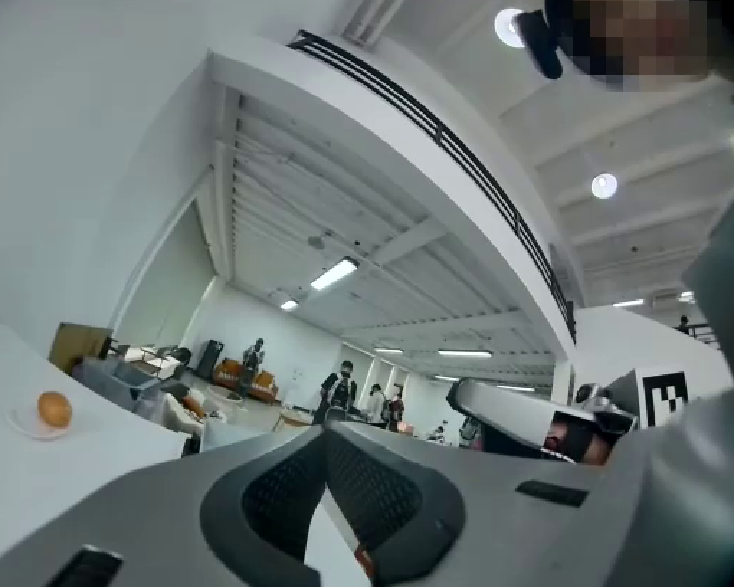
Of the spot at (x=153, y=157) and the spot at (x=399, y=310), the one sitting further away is the spot at (x=399, y=310).
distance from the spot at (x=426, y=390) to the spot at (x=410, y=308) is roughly 3.43 meters
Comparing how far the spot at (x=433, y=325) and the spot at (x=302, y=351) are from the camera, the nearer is the spot at (x=433, y=325).
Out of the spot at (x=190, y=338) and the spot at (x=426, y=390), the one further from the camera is the spot at (x=426, y=390).
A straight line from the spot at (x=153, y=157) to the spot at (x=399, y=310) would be 3.84 meters long.
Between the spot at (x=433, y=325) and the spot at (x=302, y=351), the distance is 3.52 meters.
